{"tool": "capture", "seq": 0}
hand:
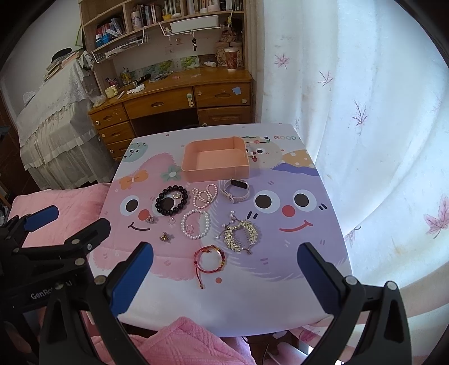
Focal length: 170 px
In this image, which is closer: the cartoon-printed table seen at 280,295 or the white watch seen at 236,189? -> the cartoon-printed table
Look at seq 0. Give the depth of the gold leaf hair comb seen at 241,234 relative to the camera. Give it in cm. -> 36.7 cm
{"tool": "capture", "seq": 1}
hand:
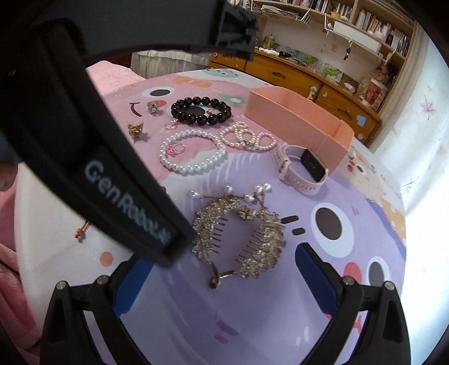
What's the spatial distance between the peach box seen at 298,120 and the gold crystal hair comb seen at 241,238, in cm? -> 17.3 cm
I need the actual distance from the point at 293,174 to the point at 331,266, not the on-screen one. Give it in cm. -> 11.4 cm
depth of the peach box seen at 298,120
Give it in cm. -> 20.3 cm
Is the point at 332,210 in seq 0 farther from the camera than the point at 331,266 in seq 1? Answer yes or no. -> yes
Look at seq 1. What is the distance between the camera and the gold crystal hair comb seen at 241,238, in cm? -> 13.4 cm
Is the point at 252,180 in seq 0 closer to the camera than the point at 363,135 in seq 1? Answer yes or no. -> yes
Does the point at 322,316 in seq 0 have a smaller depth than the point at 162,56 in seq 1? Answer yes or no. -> yes
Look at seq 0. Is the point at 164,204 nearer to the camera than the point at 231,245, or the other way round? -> the point at 231,245
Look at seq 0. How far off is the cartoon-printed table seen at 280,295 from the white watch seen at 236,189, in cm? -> 27.4 cm
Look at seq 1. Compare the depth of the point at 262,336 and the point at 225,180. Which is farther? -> the point at 225,180
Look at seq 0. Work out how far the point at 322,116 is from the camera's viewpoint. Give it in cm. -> 41.1 cm
